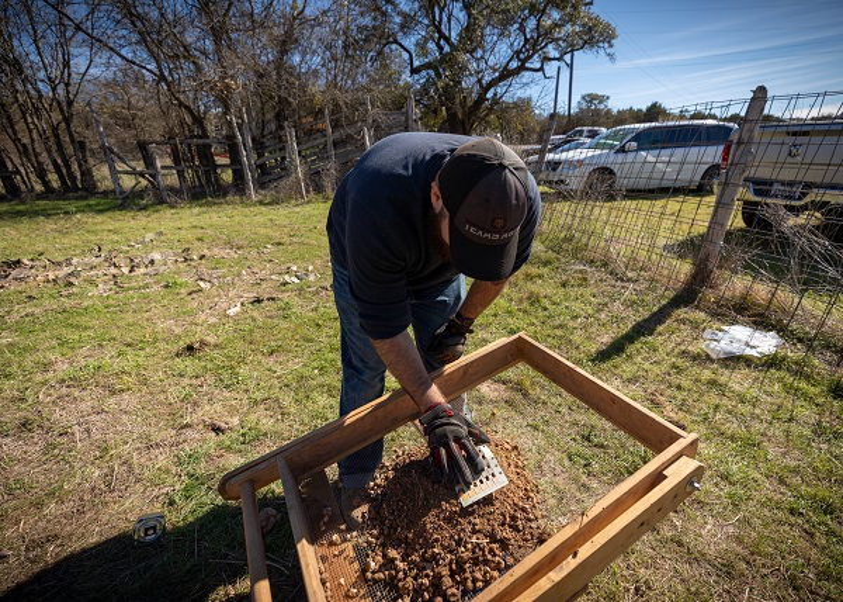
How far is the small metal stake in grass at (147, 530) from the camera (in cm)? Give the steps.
Edges: (132, 527), (166, 527)
True size ≈ 16.3 cm
Size in the image = 166 − 132 = 34 px
Focal length ≈ 390 px
Depth = focal length × true size ÷ size in the image = 390 × 16.3 ÷ 34 = 187.0 cm
